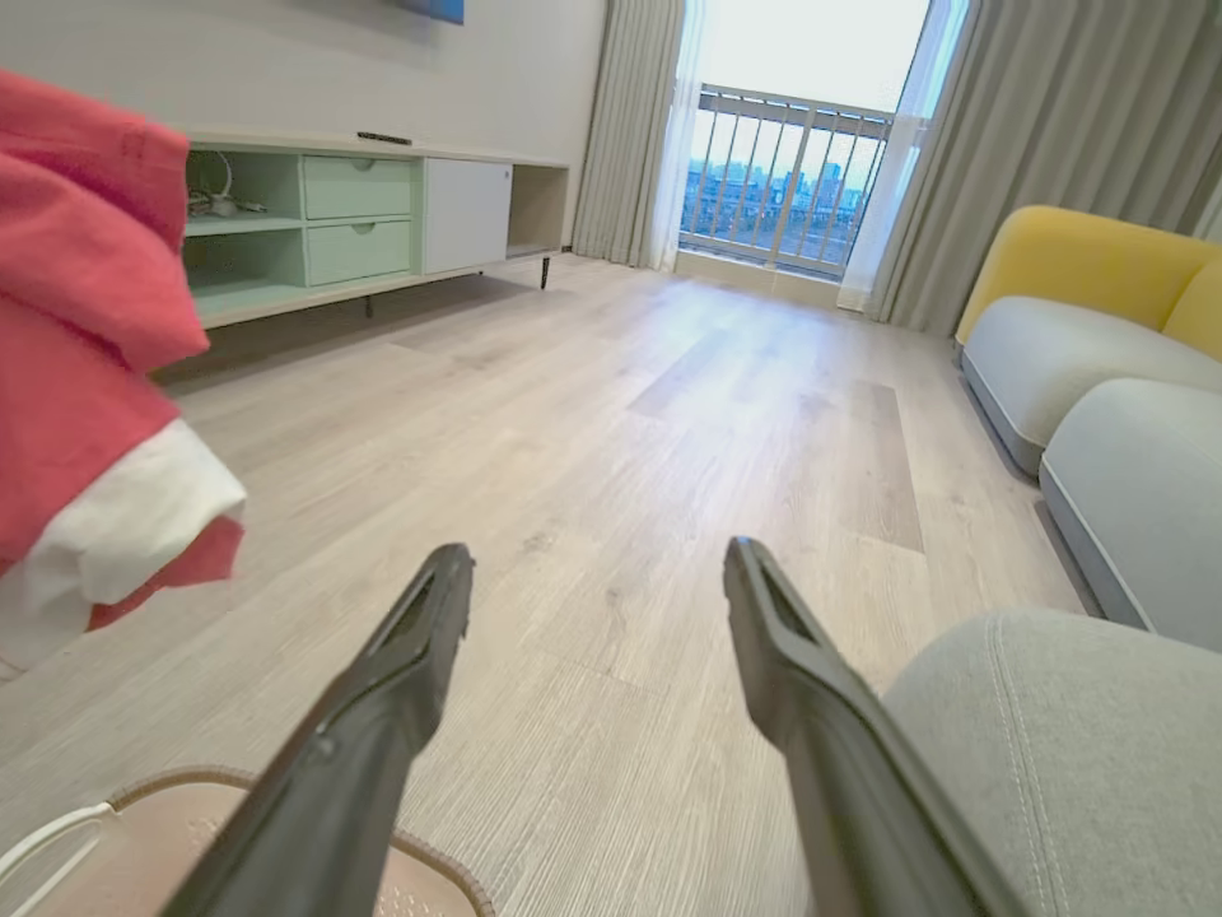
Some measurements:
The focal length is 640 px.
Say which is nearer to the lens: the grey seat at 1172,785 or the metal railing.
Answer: The grey seat.
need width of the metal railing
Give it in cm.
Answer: 101.8 cm.
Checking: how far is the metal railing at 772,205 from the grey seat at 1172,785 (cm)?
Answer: 382.4 cm.
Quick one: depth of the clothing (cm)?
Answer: 16.9 cm.
